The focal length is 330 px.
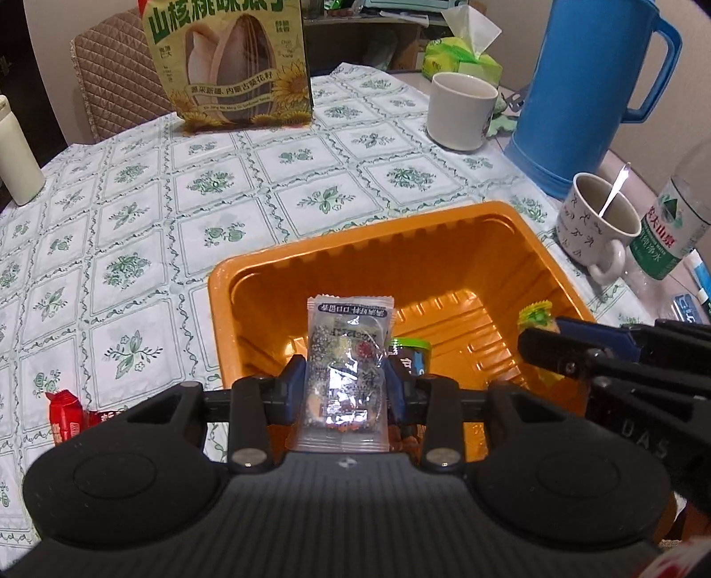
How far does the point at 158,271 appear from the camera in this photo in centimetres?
25.6

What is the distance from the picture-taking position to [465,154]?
0.374 meters

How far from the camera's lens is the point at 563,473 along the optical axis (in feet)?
0.153

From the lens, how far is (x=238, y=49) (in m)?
0.299

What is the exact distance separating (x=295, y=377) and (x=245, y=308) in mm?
76

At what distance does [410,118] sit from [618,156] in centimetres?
45.2

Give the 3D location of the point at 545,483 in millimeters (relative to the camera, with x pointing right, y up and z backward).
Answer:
(38, -38, -46)

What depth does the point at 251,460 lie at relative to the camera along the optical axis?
6.0 cm

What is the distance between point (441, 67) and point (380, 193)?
1.197 ft

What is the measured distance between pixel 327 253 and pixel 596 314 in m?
0.250

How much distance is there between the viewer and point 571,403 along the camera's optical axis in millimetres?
165

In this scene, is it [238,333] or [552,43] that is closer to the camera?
[238,333]

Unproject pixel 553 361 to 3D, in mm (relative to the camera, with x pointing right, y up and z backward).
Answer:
(95, -37, -128)

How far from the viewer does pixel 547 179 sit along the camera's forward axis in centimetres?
33.4

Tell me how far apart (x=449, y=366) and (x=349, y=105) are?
1.310 ft

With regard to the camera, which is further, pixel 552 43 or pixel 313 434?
pixel 552 43

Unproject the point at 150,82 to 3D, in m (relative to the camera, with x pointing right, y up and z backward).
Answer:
(-0.622, 0.631, -0.774)

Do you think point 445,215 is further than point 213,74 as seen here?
No

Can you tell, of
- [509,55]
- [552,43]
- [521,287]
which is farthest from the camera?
[509,55]

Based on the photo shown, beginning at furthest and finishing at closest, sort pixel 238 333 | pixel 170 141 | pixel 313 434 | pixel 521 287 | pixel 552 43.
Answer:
pixel 170 141, pixel 552 43, pixel 521 287, pixel 238 333, pixel 313 434

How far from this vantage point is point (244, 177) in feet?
1.096

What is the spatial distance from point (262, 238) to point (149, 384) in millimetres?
155

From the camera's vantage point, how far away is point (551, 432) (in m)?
0.060
